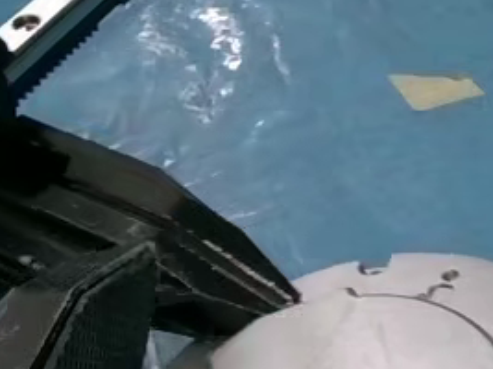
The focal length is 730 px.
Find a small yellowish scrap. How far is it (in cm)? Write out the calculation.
Location: (434, 91)
Opposite edges: (397, 91), (482, 91)
Apparent size = 482 - 397 = 85 px
Actual size ~ 3.0 cm
Distance from the camera = focal length * actual size / apparent size = 730 * 3.0 / 85 = 25.8 cm
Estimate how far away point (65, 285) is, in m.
0.079
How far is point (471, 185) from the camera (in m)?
0.215
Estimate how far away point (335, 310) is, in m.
0.122
